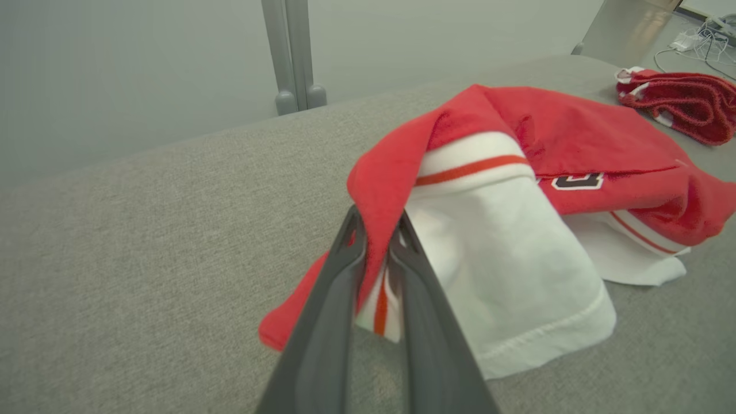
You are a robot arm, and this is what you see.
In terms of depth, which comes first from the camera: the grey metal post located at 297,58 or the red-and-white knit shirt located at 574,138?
the red-and-white knit shirt
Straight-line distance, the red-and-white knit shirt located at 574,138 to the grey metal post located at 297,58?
50.9cm
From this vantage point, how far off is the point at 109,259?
17.0cm
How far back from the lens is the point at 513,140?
12.0cm
